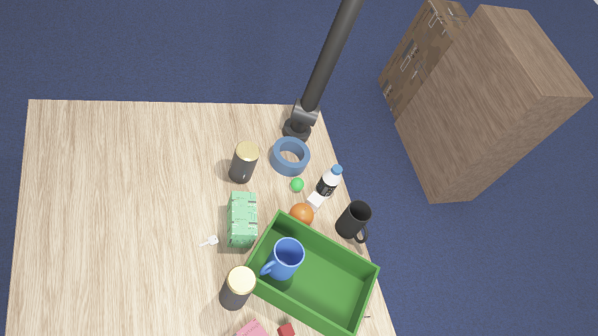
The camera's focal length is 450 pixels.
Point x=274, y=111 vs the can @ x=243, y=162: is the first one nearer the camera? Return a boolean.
false
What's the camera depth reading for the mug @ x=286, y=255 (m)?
1.15
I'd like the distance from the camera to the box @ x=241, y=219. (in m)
1.10
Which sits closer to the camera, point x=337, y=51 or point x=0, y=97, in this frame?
point x=337, y=51
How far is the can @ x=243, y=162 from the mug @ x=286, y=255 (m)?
0.27
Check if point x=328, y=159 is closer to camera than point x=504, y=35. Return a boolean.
true
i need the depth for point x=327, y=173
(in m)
1.23
